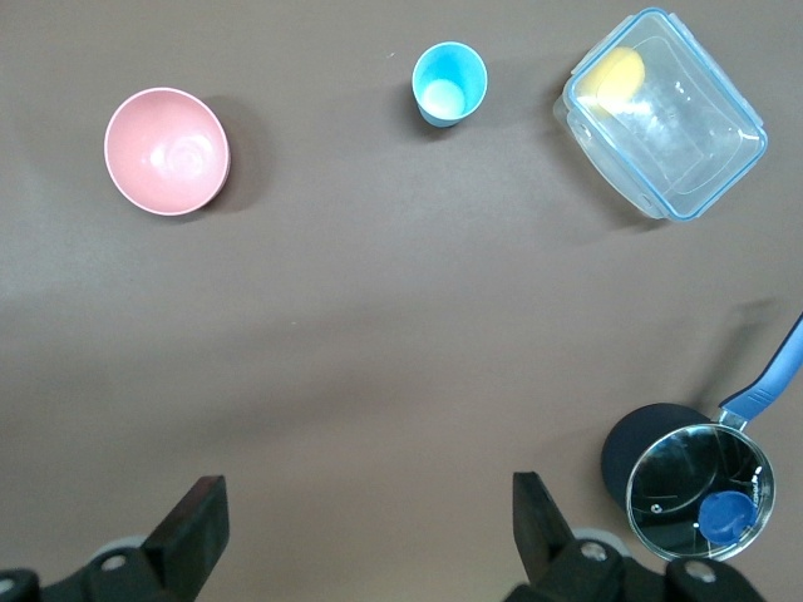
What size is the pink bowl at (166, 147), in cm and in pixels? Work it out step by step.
True span: about 13.5 cm
Edges: (124, 194), (209, 109)
Apparent span = sqrt((209 - 124)^2 + (194 - 109)^2) = 120 px
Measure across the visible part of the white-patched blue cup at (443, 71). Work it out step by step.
True span: about 8.3 cm
Edges: (431, 47), (466, 115)
Apparent span = sqrt((466 - 431)^2 + (115 - 47)^2) = 76 px
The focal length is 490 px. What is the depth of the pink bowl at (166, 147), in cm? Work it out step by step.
Distance from the camera = focal length * true span / apparent span = 490 * 13.5 / 120 = 55.1 cm
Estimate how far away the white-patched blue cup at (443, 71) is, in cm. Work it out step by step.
Distance from the camera = focal length * true span / apparent span = 490 * 8.3 / 76 = 53.5 cm
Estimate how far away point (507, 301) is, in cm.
60.3
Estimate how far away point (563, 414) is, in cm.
62.4
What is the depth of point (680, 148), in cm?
53.8
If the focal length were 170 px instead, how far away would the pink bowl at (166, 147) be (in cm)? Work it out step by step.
Distance from the camera = focal length * true span / apparent span = 170 * 13.5 / 120 = 19.1 cm
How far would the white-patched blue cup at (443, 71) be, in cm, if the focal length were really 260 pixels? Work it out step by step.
Distance from the camera = focal length * true span / apparent span = 260 * 8.3 / 76 = 28.4 cm
